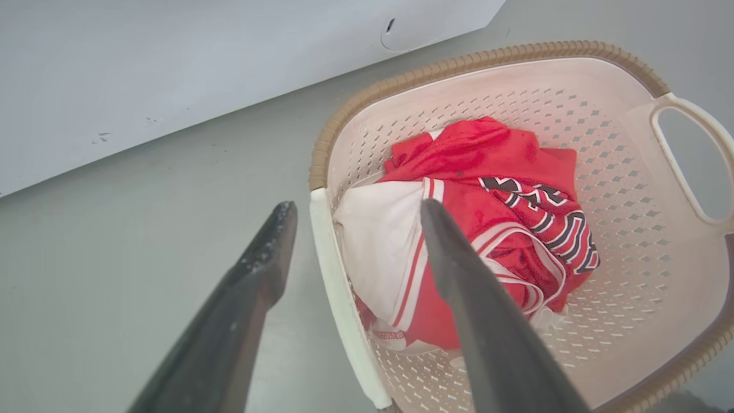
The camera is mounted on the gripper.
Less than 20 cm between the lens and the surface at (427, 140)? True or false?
false
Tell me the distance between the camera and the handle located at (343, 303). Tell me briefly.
That's 18.3 cm.
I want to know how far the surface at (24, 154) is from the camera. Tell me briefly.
Approximately 25.7 cm.
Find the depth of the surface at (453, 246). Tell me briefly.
The depth is 8.4 cm.
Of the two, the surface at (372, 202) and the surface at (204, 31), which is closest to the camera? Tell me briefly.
The surface at (204, 31), by the look of it.
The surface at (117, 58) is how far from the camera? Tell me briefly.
21.0 cm from the camera.
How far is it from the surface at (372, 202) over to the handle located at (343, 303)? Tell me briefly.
Approximately 14.5 cm.
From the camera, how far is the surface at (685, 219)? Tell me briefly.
Close to 26.6 cm.
